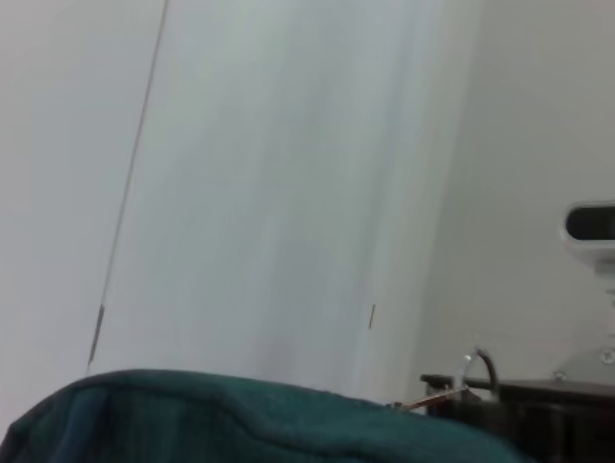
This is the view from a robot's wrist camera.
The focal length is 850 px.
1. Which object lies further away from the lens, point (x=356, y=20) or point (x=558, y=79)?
point (x=558, y=79)
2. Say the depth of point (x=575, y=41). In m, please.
1.70
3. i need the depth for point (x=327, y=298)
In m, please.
1.18
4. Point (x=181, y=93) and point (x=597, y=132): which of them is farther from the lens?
point (x=597, y=132)
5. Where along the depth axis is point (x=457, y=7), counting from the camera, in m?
1.50
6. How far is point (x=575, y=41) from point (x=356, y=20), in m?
0.81
